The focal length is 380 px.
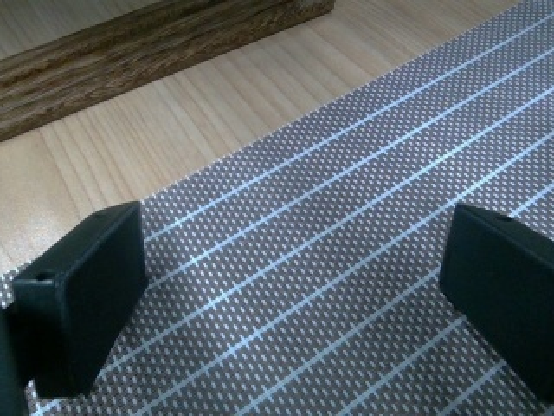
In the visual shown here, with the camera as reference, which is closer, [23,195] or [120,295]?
[120,295]

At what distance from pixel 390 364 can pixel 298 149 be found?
0.066 m

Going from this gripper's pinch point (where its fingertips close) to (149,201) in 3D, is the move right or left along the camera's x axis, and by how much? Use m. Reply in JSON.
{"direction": "left", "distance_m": 0.040}

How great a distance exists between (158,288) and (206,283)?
0.013 m

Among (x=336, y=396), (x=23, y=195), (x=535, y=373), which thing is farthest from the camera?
(x=23, y=195)

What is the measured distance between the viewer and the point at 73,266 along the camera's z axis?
60 mm

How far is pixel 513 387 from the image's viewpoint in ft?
0.298

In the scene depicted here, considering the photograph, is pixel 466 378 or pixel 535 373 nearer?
pixel 535 373

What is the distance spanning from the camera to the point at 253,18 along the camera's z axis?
14.2 cm

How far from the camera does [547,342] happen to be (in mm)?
63

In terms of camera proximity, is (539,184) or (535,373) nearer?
(535,373)

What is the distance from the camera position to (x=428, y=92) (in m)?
0.134

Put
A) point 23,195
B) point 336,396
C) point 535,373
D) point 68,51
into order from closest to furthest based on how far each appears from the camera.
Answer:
1. point 535,373
2. point 336,396
3. point 23,195
4. point 68,51

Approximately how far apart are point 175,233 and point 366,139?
6.7 cm

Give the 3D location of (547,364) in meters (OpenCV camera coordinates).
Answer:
(0.044, 0.025, 0.063)

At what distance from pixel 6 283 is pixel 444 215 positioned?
12.4 cm

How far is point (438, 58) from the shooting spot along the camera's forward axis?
0.468 feet

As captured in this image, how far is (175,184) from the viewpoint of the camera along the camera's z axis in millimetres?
113

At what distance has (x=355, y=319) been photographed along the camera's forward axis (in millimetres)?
97

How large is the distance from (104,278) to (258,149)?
0.065m

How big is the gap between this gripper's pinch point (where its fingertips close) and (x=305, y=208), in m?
0.010

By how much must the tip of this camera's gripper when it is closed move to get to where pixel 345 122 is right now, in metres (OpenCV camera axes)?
(0.020, -0.037, 0.014)

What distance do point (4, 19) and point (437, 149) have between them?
17.4 centimetres

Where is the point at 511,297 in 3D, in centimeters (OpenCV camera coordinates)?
(4.3, 1.6, 7.1)

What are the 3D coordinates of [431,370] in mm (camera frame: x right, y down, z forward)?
(37, 39, 92)

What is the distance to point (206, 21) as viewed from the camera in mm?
141

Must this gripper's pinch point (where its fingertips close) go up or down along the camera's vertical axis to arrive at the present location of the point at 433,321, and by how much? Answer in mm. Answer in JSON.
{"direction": "down", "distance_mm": 20}
